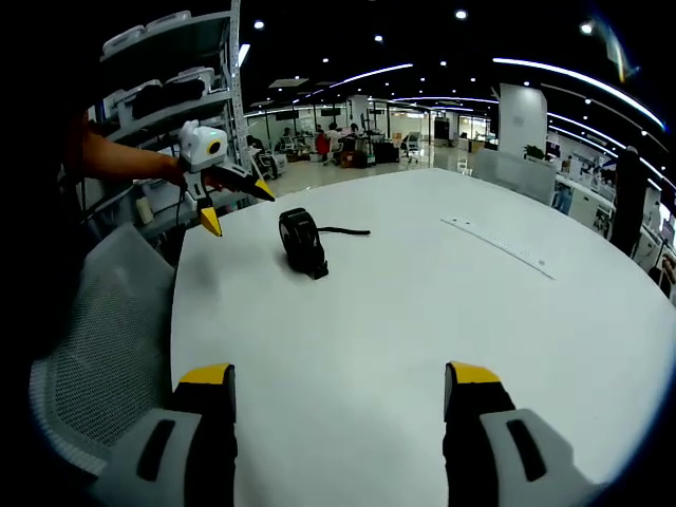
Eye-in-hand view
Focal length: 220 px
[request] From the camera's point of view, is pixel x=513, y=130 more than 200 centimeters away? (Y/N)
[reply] Y.
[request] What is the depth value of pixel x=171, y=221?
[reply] 86.5 centimeters.
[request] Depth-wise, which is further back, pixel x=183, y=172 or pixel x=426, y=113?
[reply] Pixel x=426, y=113.
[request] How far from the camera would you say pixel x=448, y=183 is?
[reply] 78.7 centimeters.
